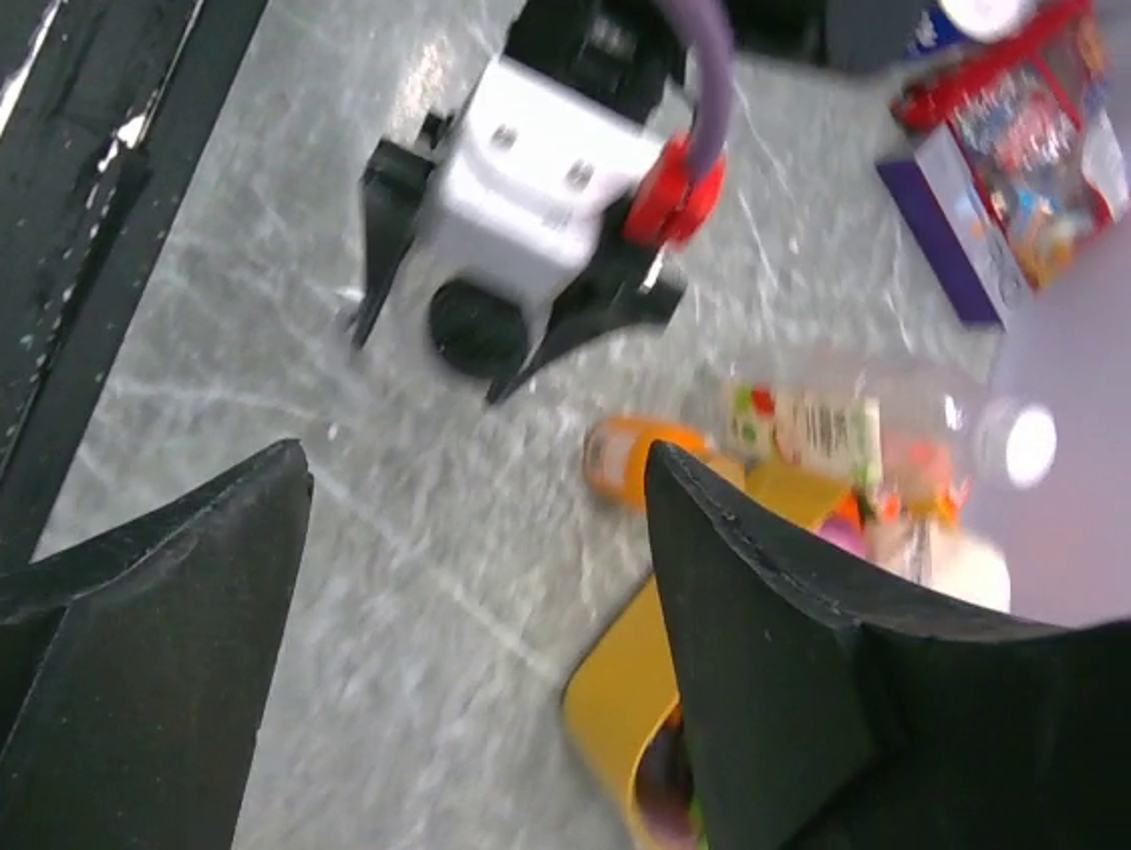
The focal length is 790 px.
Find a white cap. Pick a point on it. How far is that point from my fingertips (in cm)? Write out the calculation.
Where the fingertips would meet: pixel (473, 460), depth: about 14.9 cm
White cap: pixel (1017, 438), depth: about 41.5 cm
Forward = object depth - fingertip depth = 41.5 - 14.9 = 26.6 cm
Right of the fingertips: about 27.8 cm
Down from the fingertips: about 2.2 cm
Total distance = sqrt(forward^2 + right^2 + down^2) = sqrt(26.6^2 + 27.8^2 + 2.2^2) = 38.5 cm
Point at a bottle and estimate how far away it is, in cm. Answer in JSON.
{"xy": [900, 426], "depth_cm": 46.2}
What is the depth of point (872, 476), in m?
0.478
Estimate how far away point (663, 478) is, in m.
0.129
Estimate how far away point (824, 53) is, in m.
0.207
